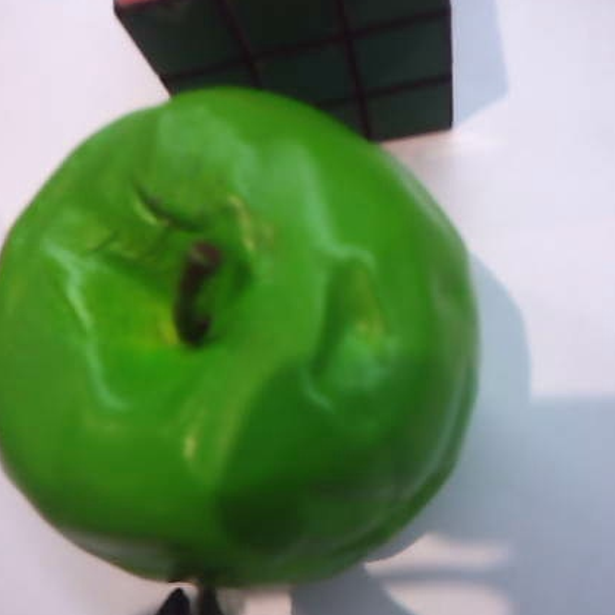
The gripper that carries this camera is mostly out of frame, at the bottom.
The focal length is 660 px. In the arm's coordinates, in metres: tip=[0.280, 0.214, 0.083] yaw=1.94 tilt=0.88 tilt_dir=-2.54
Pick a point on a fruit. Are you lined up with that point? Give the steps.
Fruit: pixel (226, 343)
Spot straight below the gripper: (281, 584)
Gap right in the image ≈ 0.011 m (as if seen from straight overhead; perspective puts the point's pixel left of the landing spot)
Gap up in the image ≈ 0.031 m
Image right, in the arm's axes = (cos(yaw), sin(yaw)) = (cos(1.94), sin(1.94)) = (-0.361, 0.933)
Image up, in the arm's axes = (-sin(yaw), cos(yaw)) = (-0.933, -0.361)
Move = gap right * image right + gap up * image up = 0.011 * (-0.361, 0.933) + 0.031 * (-0.933, -0.361) = (-0.033, -0.001) m
Target = tip + move = (0.280, 0.214) + (-0.033, -0.001) = (0.247, 0.213) m
Length of the move = sqrt((-0.033)^2 + (-0.001)^2) = 0.033 m
Lined up (within 0.02 m)? 0.033 >= 0.02, so no
